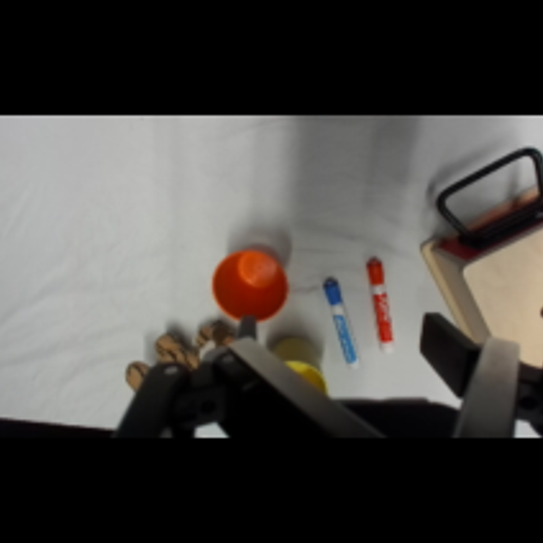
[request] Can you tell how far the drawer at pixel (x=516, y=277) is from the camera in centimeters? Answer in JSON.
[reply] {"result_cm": 26.7}
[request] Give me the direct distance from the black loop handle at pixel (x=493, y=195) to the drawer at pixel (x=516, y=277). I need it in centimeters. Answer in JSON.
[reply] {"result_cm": 13.0}
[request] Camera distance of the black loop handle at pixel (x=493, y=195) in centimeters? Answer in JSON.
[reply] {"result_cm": 35.1}
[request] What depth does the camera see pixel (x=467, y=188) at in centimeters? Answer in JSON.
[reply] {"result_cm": 35.1}
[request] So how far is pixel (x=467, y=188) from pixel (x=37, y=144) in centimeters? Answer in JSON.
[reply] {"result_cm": 50.0}
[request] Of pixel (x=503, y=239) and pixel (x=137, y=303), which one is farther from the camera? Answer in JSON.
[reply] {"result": "pixel (x=137, y=303)"}
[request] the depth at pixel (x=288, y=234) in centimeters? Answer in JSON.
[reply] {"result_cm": 37.7}
